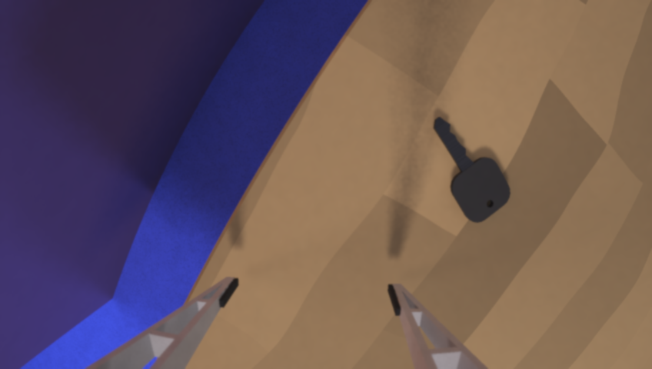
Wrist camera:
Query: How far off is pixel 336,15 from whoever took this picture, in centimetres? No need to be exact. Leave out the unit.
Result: 78
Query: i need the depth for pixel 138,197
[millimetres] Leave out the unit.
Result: 780
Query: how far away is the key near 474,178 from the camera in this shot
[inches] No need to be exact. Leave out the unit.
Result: 6
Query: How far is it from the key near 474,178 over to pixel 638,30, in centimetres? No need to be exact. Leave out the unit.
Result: 17
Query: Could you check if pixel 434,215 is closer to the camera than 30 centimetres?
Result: Yes.
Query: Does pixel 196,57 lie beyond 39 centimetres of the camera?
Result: Yes.
